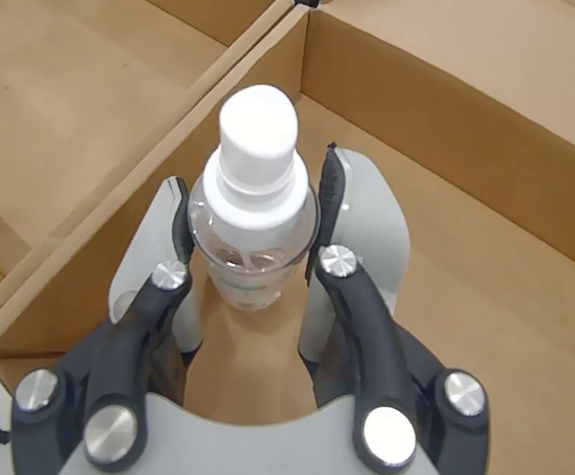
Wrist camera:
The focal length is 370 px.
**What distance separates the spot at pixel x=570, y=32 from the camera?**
23.2 cm

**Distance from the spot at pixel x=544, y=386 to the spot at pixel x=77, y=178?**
27.9 cm

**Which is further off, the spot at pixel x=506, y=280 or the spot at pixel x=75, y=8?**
the spot at pixel x=75, y=8

